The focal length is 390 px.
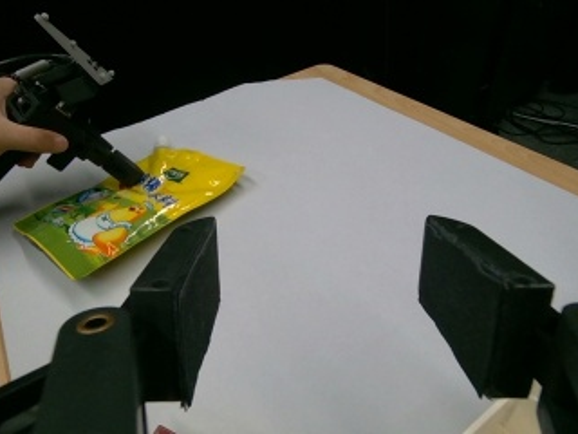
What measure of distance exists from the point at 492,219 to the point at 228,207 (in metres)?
0.26

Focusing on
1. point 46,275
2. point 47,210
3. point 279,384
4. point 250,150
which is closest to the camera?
point 279,384

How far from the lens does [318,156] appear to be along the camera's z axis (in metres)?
0.47

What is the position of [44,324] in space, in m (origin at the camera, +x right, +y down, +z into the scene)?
(-0.200, 0.088, 0.318)

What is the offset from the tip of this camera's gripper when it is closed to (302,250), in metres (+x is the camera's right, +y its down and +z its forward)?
(0.004, 0.024, 0.250)

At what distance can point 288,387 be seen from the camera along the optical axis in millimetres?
269

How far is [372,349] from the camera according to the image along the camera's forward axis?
28.6 centimetres

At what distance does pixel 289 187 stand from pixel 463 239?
35.3 centimetres

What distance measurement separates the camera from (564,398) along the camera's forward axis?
2.50 inches

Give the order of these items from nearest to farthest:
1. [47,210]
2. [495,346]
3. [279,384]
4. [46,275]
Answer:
[495,346] → [279,384] → [46,275] → [47,210]

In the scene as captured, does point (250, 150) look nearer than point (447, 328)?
No

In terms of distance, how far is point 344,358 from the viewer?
0.925ft

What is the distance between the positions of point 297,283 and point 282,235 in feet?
0.20

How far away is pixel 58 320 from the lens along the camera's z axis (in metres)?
0.32

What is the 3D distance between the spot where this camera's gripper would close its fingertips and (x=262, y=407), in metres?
0.19

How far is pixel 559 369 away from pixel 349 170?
15.49 inches

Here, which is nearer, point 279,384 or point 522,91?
point 279,384

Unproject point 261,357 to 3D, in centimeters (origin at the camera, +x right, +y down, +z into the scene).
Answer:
(-2.0, 10.2, 28.6)

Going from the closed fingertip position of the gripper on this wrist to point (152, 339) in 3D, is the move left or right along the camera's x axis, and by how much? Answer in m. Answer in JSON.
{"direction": "left", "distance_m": 0.032}

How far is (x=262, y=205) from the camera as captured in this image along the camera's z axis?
1.356 feet

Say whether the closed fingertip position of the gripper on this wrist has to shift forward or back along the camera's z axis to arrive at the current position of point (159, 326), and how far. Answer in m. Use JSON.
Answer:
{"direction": "back", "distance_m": 0.044}

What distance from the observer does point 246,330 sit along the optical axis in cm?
30.4

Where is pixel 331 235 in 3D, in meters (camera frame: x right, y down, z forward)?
(0.040, 0.018, 0.375)

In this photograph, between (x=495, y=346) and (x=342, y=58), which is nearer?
(x=495, y=346)

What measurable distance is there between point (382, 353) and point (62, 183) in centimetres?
40.5

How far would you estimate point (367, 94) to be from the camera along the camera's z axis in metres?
0.62

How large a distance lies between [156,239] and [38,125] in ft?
0.50
